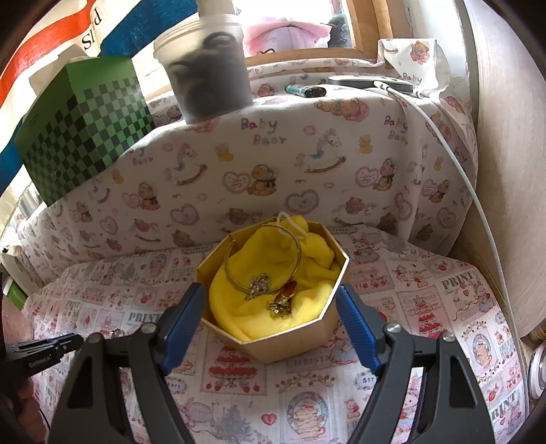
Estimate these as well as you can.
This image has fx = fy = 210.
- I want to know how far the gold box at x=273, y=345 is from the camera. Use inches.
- 4.6 in
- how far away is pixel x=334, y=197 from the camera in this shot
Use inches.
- 8.5 in
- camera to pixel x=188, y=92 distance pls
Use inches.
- 6.1 in
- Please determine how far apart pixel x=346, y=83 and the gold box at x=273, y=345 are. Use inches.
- 9.5 in
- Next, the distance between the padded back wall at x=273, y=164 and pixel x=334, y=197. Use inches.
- 3.0 in
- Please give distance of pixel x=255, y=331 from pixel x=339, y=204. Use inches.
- 6.2 in
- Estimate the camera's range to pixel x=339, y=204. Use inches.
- 8.7 in
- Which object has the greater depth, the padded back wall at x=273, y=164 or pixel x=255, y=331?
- the padded back wall at x=273, y=164
